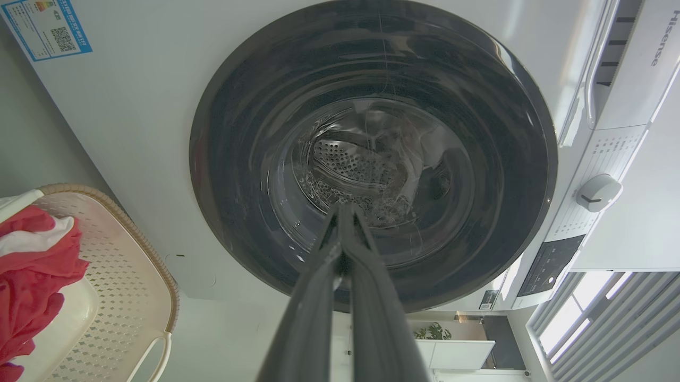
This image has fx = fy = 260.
How far from the camera would you say the point at column 77, row 353 is? The camera is 387 millimetres from the point at column 77, row 353.
How far from the camera would you say the point at column 204, row 97 is? The camera is 322 millimetres from the point at column 204, row 97.
How far from the camera would you say the point at column 399, row 137 is? The camera is 363 millimetres from the point at column 399, row 137.
How far from the camera would you say the point at column 304, row 115 is? The camera is 337 millimetres from the point at column 304, row 115.
How far from the camera would you say the point at column 438, row 276 is? The camera is 441 millimetres from the point at column 438, row 276.
